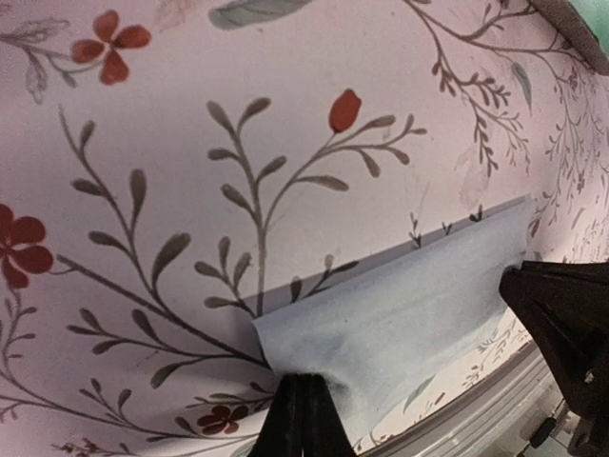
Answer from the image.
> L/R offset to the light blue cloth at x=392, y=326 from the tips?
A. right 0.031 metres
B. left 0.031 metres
A. right 0.031 metres
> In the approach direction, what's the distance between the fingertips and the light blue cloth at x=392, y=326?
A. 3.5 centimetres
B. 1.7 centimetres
B. 1.7 centimetres
